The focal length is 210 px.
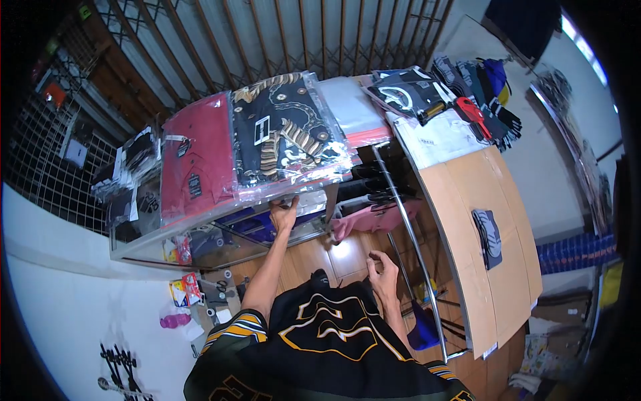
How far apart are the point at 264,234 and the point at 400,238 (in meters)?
1.002

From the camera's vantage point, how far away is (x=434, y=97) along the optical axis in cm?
69.4

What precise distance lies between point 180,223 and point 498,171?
115.2cm

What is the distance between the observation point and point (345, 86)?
0.875 meters

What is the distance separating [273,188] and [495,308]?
0.844 m

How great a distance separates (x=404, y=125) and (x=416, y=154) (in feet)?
0.381

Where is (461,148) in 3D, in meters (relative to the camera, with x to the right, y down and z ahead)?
(0.573, -0.226, 0.639)

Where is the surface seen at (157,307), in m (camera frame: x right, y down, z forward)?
(-0.940, 0.602, 0.821)

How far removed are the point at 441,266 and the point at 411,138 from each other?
1264mm

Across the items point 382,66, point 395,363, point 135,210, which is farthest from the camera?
point 382,66

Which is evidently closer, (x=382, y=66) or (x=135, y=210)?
(x=135, y=210)

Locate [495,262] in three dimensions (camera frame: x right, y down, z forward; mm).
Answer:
(613, 195, 480)

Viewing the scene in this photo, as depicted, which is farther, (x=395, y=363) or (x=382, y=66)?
(x=382, y=66)

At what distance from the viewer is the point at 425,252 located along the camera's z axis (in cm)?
145.6

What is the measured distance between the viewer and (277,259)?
51.9 centimetres

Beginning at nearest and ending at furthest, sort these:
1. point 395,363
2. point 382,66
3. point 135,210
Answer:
point 395,363, point 135,210, point 382,66

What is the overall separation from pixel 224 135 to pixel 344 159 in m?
0.334

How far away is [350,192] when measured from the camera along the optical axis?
940mm

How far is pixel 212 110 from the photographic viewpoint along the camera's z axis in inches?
20.44

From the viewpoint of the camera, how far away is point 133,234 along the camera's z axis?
2.517 ft

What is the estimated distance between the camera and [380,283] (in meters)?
0.491

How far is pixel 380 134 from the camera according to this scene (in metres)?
0.747
